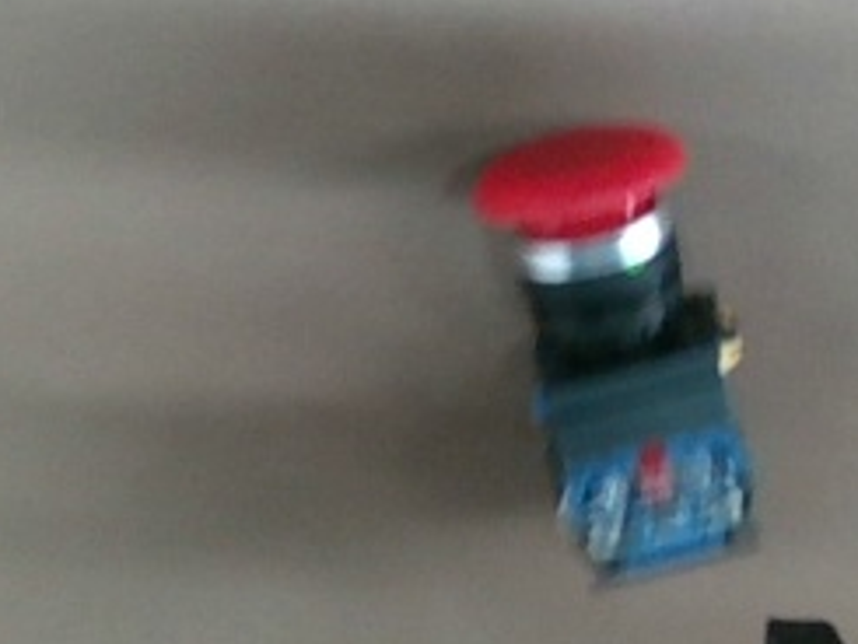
Question: Depth estimate for the red button at pixel (x=572, y=187), please.
A) 23.7 cm
B) 44.0 cm
C) 12.8 cm
Answer: A) 23.7 cm

Question: Length of the red button at pixel (x=572, y=187) (longest side)?
A) 3.7 cm
B) 2.5 cm
Answer: A) 3.7 cm

